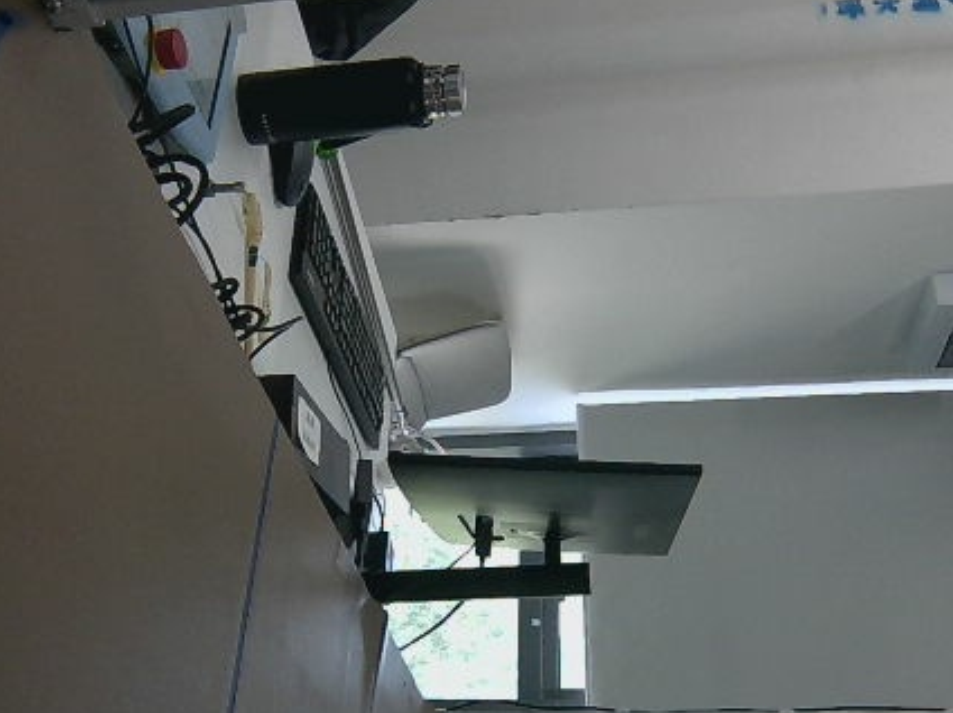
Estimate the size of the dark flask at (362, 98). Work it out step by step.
Real size ≈ 22.6 cm
Edge pixels: (239, 110), (462, 90)
Apparent size = √((462 - 239)² + (110 - 90)²) = 224 px
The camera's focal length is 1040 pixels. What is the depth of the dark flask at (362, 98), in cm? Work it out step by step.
Depth = focal length · real size / apparent size = 1040 · 22.6 / 224 = 104.9 cm
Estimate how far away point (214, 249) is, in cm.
97.5
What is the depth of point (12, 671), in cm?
44.3
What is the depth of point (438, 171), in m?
2.434
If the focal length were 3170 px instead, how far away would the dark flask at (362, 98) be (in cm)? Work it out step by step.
Depth = focal length · real size / apparent size = 3170 · 22.6 / 224 = 319.8 cm
